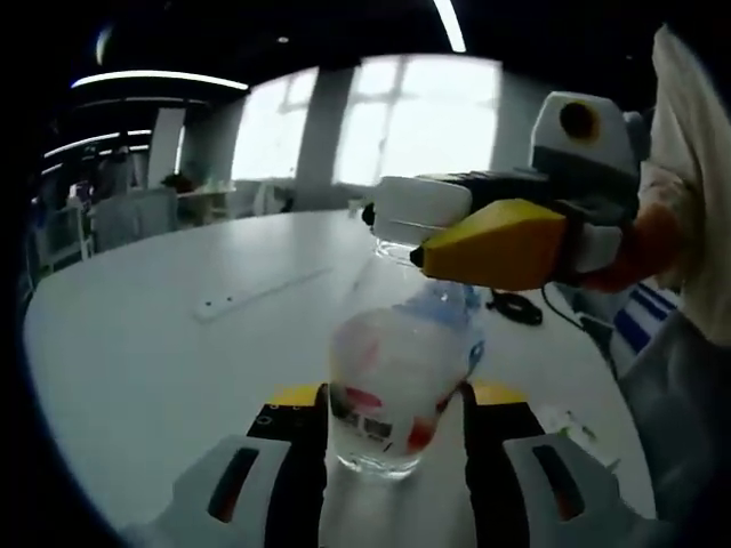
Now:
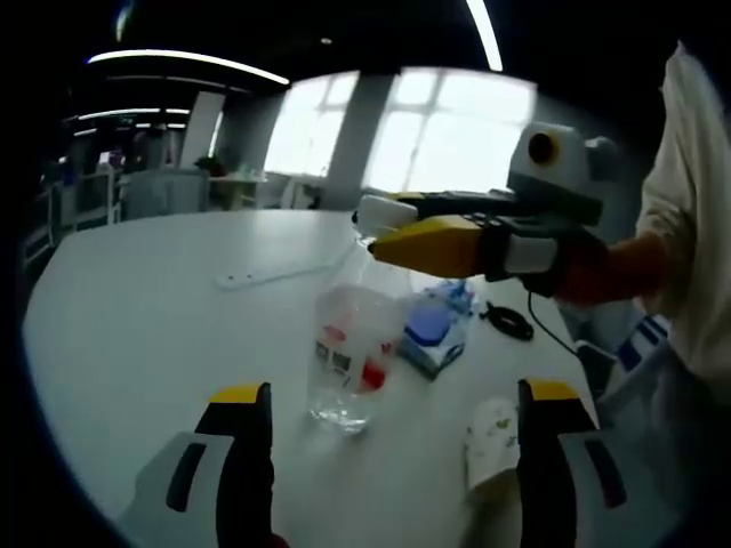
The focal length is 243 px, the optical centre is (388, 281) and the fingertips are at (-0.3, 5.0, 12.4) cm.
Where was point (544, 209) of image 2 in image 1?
[588, 190]
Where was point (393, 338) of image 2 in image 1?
[448, 388]
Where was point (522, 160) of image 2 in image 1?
[554, 134]
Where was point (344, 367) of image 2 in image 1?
[383, 434]
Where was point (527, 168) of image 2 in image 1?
[562, 143]
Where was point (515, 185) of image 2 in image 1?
[545, 163]
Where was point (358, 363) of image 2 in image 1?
[402, 427]
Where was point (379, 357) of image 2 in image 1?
[431, 416]
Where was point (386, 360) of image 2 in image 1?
[439, 414]
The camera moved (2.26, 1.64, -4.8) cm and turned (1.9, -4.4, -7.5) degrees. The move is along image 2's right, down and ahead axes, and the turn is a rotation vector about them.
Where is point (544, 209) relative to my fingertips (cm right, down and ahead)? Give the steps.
Match in image 1: (588, 190)
Lens distortion: too large to triangulate
Estimated depth ≈ 14.2 cm
Right of the camera ≈ 11.1 cm
Down from the camera ≈ -5.2 cm
Offset = (right, down, depth) − fingertips = (11.1, -5.2, 14.2) − (-0.3, 5.0, 12.4) = (11.4, -10.2, 1.8) cm
Between the fingers? no
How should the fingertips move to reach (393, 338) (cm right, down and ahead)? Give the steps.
Match in image 1: (448, 388)
Lens distortion: too large to triangulate
Estimated depth ≈ 13.3 cm
Right of the camera = (x − centre x) × depth ÷ focal length = (393 − 388) × 13.3 ÷ 243 = 0.3 cm
Down from the camera = (y − centre y) × depth ÷ focal length = (338 − 281) × 13.3 ÷ 243 = 3.1 cm
Offset = (right, down, depth) − fingertips = (0.3, 3.1, 13.3) − (-0.3, 5.0, 12.4) = (0.6, -1.9, 0.9) cm
Between the fingers? no
